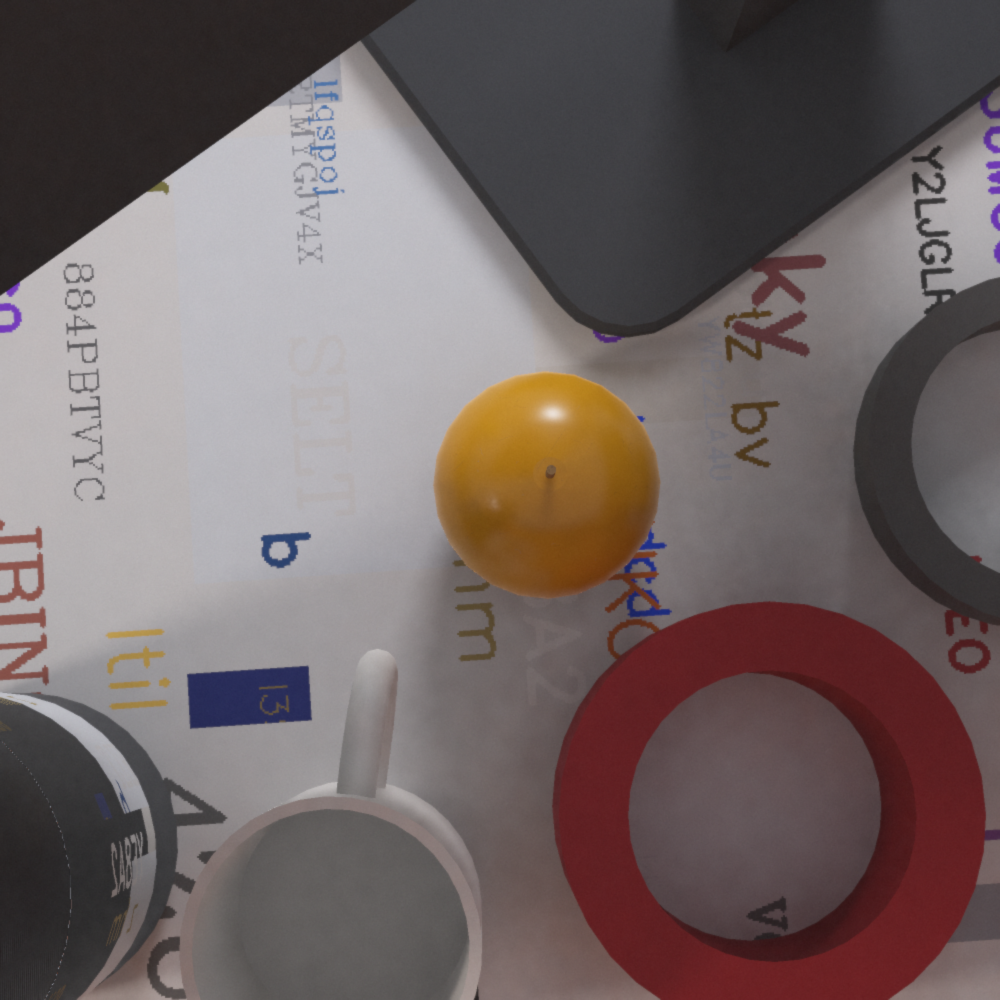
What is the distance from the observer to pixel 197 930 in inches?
19.60

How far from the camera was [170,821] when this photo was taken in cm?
58.0

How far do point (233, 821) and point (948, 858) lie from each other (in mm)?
200

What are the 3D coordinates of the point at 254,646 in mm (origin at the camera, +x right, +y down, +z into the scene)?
(-71, 42, 594)

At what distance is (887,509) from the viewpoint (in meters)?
0.58

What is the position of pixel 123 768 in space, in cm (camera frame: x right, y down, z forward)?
(-9.9, 7.0, 54.0)

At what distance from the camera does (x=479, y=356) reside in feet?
1.98

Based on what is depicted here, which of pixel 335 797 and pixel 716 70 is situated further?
pixel 716 70

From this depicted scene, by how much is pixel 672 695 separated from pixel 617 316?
0.12 meters

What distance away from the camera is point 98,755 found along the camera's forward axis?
0.52 m

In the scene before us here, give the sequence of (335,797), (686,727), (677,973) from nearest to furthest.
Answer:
(335,797) → (677,973) → (686,727)

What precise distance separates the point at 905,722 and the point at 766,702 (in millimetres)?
57

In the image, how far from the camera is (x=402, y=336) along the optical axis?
0.60 meters

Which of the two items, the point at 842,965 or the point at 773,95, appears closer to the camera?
the point at 842,965

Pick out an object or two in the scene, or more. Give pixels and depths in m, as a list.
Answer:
- mug (340, 886): 0.584 m

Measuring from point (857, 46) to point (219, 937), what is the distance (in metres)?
0.31

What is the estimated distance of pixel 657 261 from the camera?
0.60m

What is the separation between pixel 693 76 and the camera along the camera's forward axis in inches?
23.67
